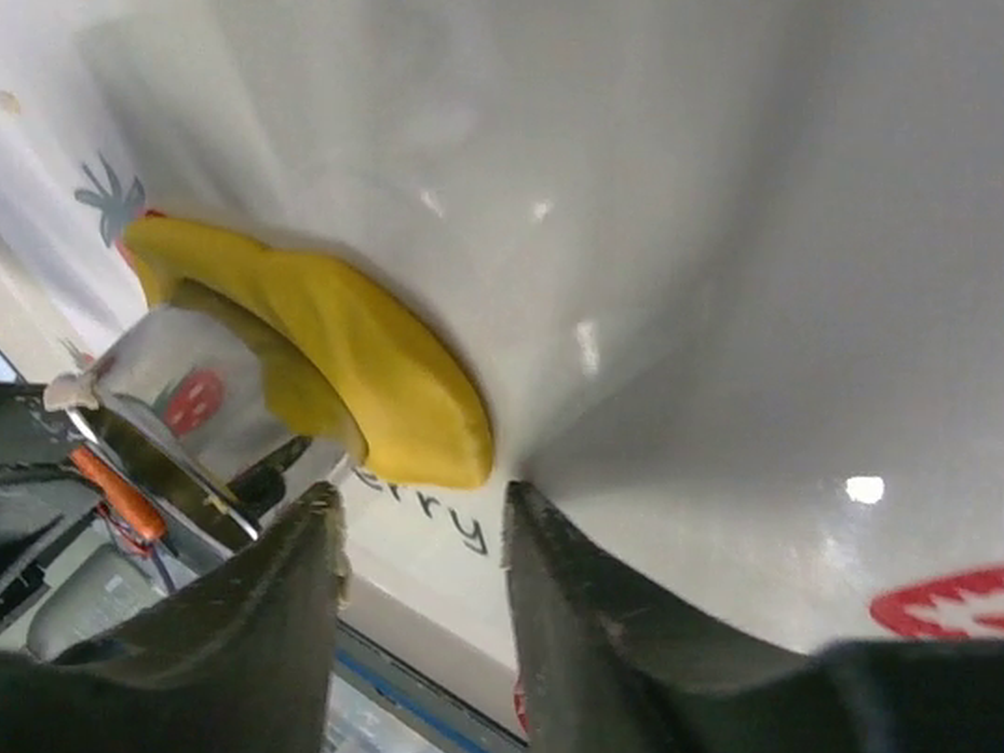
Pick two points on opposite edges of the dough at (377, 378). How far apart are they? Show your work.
Physical span ≈ 7.9 cm
Opposite edges: (167, 217), (493, 468)
Span in pixels = √((493 − 167)² + (468 − 217)²) = 411 px
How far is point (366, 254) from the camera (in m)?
0.121
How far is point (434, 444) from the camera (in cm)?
14.4
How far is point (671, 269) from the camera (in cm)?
8.5
